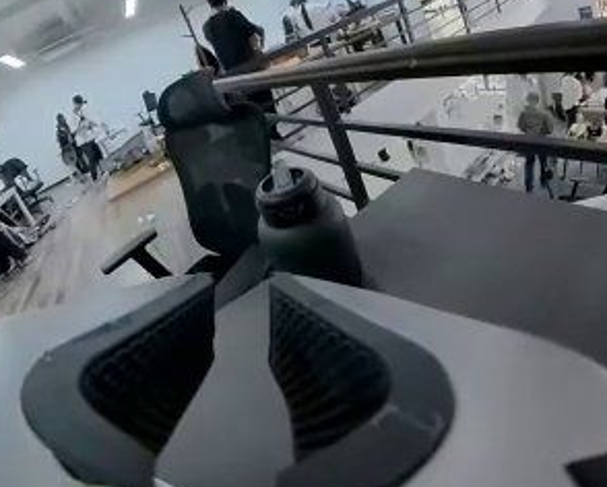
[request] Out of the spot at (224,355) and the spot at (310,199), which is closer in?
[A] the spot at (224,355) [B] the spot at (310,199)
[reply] [B]
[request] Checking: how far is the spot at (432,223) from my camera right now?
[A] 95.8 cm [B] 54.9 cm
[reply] [B]
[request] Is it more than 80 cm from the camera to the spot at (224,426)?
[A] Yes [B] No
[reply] [B]
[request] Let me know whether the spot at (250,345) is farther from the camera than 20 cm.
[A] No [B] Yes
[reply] [B]
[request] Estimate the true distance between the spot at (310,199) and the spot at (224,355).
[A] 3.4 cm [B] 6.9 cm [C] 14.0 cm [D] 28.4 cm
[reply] [D]
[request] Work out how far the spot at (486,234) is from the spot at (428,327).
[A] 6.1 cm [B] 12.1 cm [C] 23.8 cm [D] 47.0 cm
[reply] [D]
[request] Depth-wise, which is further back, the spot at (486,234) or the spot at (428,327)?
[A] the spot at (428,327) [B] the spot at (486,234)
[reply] [B]
